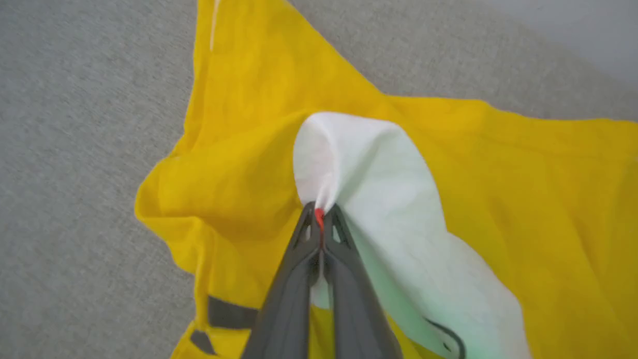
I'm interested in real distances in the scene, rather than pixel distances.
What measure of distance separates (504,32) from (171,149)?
0.680ft

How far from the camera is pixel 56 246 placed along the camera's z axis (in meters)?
0.114

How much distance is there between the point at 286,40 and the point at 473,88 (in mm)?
107

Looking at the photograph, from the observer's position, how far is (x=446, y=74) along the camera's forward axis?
0.145m

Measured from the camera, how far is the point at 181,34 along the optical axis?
13.9 centimetres

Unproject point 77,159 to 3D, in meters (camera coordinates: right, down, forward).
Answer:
(-0.118, -0.010, 0.122)

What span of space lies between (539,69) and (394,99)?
101 millimetres

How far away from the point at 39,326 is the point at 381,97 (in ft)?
0.634

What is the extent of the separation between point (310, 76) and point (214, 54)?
0.156ft

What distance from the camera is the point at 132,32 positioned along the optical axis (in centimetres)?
13.8

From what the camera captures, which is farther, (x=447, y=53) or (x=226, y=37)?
(x=447, y=53)

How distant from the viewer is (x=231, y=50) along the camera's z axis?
0.120 meters

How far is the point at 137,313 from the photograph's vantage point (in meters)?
0.111

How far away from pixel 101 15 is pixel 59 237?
12.3cm

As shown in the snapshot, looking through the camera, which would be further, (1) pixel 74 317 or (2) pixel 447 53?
(2) pixel 447 53

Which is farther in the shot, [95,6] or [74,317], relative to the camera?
[95,6]

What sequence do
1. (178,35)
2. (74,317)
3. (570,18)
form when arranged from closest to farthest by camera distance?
(74,317)
(178,35)
(570,18)

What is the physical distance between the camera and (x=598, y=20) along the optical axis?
190 mm

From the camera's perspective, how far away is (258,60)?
11.8 centimetres

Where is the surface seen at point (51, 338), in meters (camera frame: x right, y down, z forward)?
(-0.120, 0.071, 0.108)

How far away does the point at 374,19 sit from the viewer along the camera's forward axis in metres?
0.152

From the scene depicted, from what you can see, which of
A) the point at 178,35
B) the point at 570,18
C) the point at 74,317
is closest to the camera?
the point at 74,317

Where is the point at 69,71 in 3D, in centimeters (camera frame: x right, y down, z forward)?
(-13.4, -5.8, 13.1)
